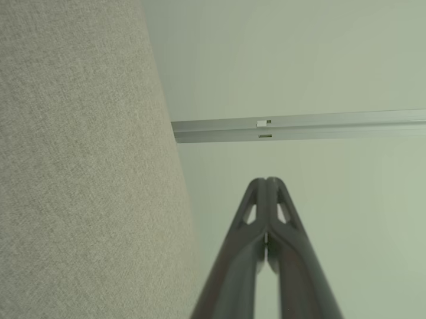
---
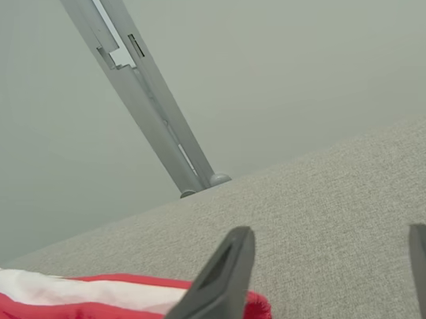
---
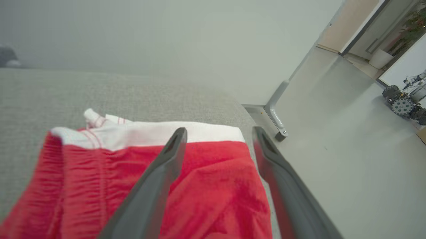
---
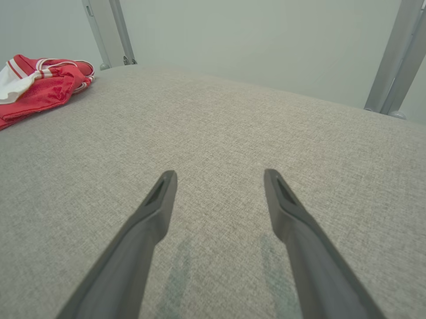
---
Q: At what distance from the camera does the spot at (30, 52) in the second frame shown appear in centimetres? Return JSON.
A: {"value_cm": 67.6}
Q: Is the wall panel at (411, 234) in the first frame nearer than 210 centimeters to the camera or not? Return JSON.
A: {"value": true}
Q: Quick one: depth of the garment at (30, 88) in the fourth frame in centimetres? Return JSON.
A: {"value_cm": 29.9}
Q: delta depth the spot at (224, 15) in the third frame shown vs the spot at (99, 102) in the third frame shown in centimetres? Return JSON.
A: {"value_cm": 28.4}
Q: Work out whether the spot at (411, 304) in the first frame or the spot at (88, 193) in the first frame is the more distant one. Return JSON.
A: {"value": "spot at (411, 304) in the first frame"}
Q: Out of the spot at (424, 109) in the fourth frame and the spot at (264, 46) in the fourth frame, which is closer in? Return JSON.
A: {"value": "spot at (424, 109) in the fourth frame"}
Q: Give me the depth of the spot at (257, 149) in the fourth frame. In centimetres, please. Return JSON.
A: {"value_cm": 19.7}
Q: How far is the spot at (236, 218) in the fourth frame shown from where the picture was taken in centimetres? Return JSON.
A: {"value_cm": 14.3}
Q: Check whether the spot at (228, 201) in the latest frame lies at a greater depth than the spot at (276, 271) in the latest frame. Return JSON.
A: {"value": true}
